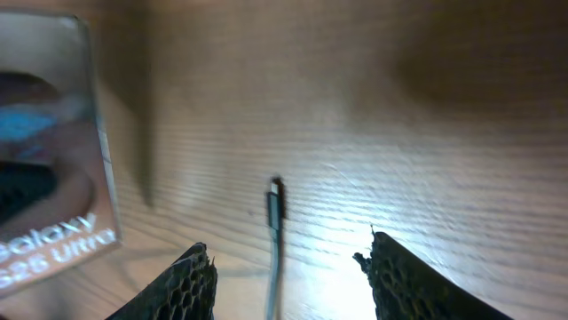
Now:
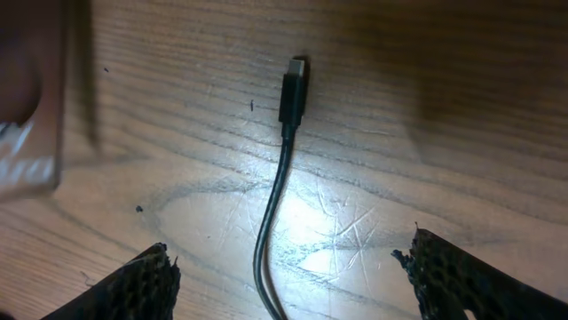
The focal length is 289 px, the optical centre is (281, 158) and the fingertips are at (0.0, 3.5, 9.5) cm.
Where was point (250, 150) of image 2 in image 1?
[256, 245]
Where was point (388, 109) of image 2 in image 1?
[344, 211]
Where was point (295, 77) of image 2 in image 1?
[270, 194]
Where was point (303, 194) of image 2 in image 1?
[297, 277]
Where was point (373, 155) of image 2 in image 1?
[342, 246]
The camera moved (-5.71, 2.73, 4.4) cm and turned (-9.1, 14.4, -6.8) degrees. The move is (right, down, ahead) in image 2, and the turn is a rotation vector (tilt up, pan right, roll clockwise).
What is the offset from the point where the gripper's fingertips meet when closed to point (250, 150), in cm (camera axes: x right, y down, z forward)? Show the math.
Match in image 1: (256, 245)
Lens distortion: small
Without the rotation = (256, 245) rotated by (9.1, -14.4, 6.8) degrees = (174, 192)
Shift in x = 174 − 250 = -76 px
Pixels from centre = 174 − 281 = -107 px
Depth = (focal length × move right − pixels from centre × move ahead) / shift = (289 × (-5.71) − (-107) × 4.4) / (-76) = (-1650.19 − (-470.8)) / (-76) = -1179.39 / (-76) = 15.5 cm
Right of the camera = (x − centre x) × depth / focal length = (250 − 281) × 15.5 / 289 = -1.7 cm
Down from the camera = (y − centre y) × depth / focal length = (150 − 158) × 15.5 / 289 = -0.4 cm
Offset = (right, down, depth) − fingertips = (-1.7, -0.4, 15.5) − (0.0, 3.5, 9.5) = (-1.7, -3.9, 6.0) cm
Between the fingers? no
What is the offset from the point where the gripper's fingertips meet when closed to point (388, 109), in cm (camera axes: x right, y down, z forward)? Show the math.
Match in image 1: (344, 211)
Lens distortion: small
Without the rotation = (344, 211) rotated by (9.1, -14.4, 6.8) degrees = (266, 166)
Shift in x = 266 − 388 = -122 px
Pixels from centre = 266 − 281 = -15 px
Depth = (focal length × move right − pixels from centre × move ahead) / shift = (289 × (-5.71) − (-15) × 4.4) / (-122) = (-1650.19 − (-66)) / (-122) = -1584.19 / (-122) = 13.0 cm
Right of the camera = (x − centre x) × depth / focal length = (388 − 281) × 13.0 / 289 = 4.8 cm
Down from the camera = (y − centre y) × depth / focal length = (109 − 158) × 13.0 / 289 = -2.2 cm
Offset = (right, down, depth) − fingertips = (4.8, -2.2, 13.0) − (0.0, 3.5, 9.5) = (4.8, -5.7, 3.5) cm
Between the fingers? no
